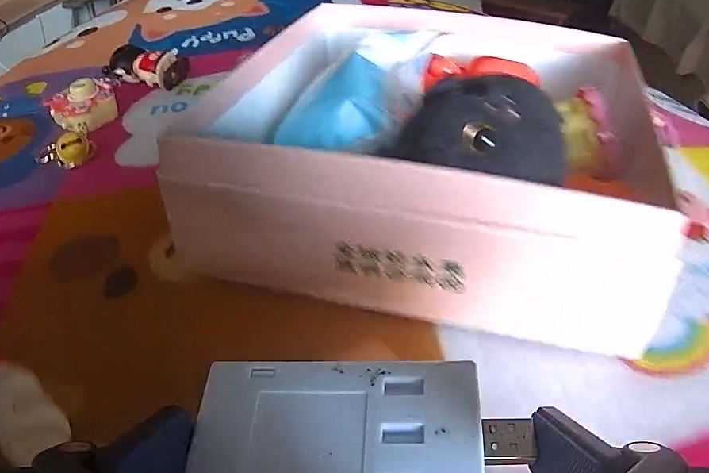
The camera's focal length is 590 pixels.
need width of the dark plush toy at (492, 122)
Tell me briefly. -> Just about 0.053 m.
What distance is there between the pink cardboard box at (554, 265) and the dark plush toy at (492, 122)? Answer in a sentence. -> I get 0.054 m.
